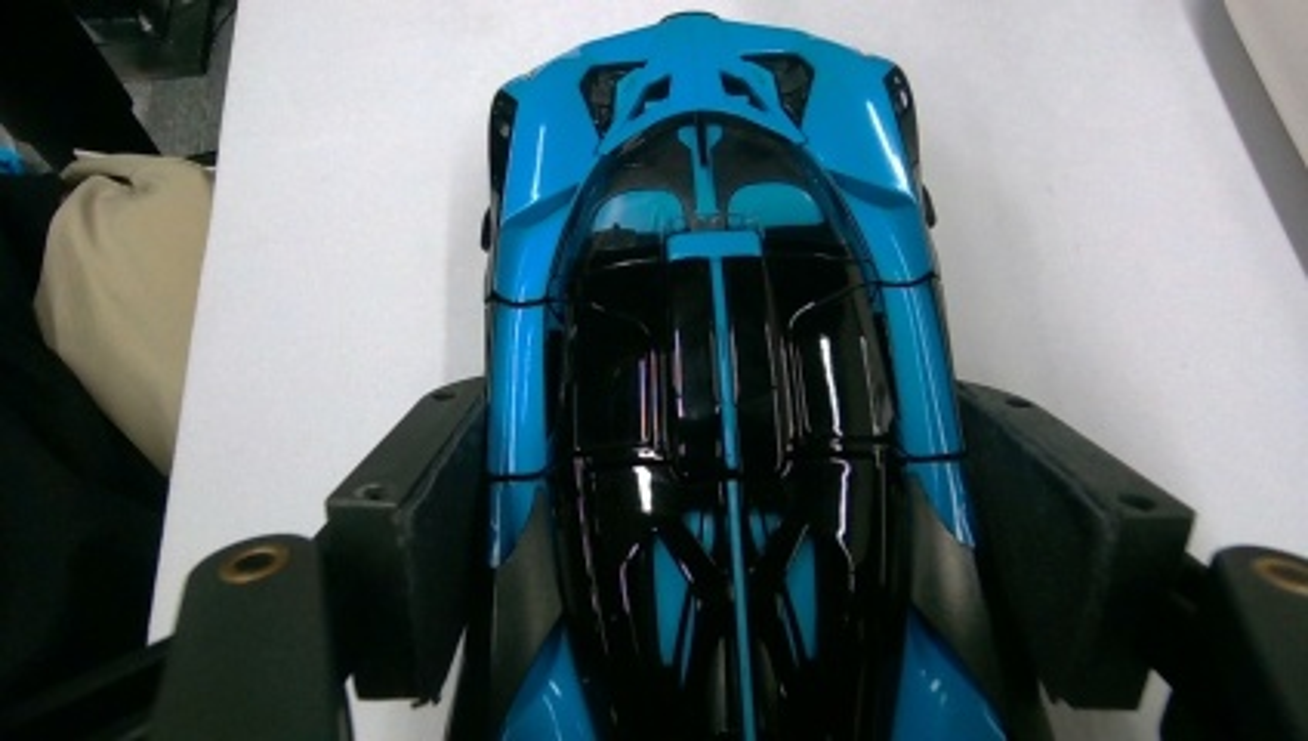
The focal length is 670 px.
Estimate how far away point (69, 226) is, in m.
0.23
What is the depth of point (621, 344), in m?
0.08
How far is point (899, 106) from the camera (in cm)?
8.8
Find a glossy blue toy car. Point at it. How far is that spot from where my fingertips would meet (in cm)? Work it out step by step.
Where the fingertips would meet: pixel (706, 409), depth: about 11.2 cm
Glossy blue toy car: pixel (723, 418), depth: about 7.4 cm
Ahead = object depth - fingertip depth = 7.4 - 11.2 = -3.8 cm
Right of the fingertips: about -0.1 cm
Down from the fingertips: about -0.1 cm
Straight-line distance = sqrt(ahead^2 + right^2 + down^2) = sqrt((-3.8)^2 + (-0.1)^2 + (-0.1)^2) = 3.8 cm
